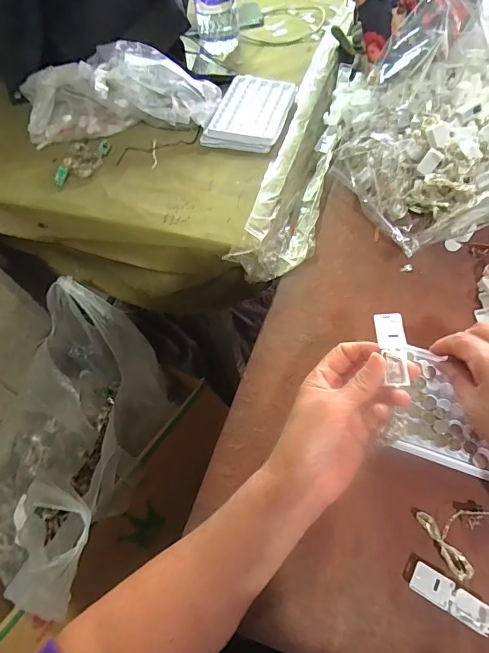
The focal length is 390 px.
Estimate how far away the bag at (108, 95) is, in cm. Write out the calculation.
Edges: (28, 117), (221, 91)
Real size ≈ 26.0 cm
Size in the image = sqrt((221 - 28)^2 + (117 - 91)^2) = 195 px
Distance from the camera = focal length * real size / size in the image = 390 * 26.0 / 195 = 52.0 cm
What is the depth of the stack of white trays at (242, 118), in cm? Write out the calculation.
Edges: (261, 77), (233, 150)
Real size ≈ 10.6 cm
Size in the image = sqrt((261 - 233)^2 + (150 - 77)^2) = 78 px
Distance from the camera = focal length * real size / size in the image = 390 * 10.6 / 78 = 53.0 cm
